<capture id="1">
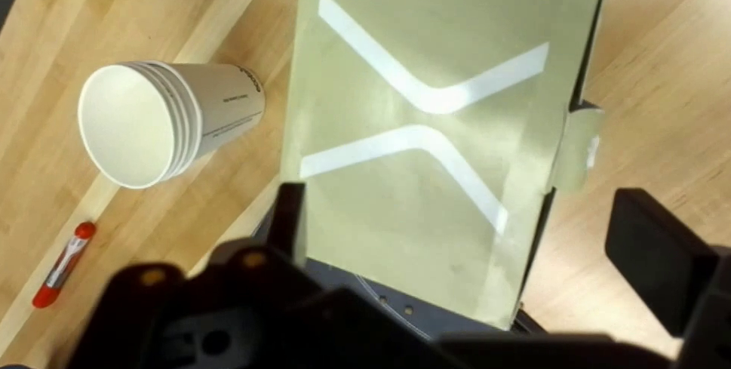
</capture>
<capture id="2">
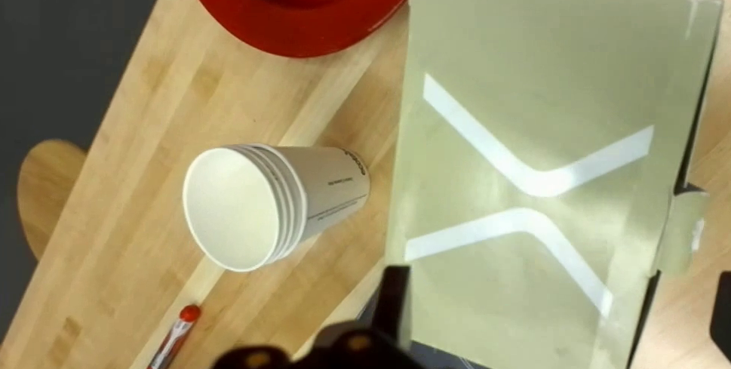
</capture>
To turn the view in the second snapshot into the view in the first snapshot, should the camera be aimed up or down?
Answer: down
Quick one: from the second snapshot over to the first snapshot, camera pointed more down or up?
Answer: down
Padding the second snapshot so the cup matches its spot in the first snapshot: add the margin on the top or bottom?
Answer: bottom
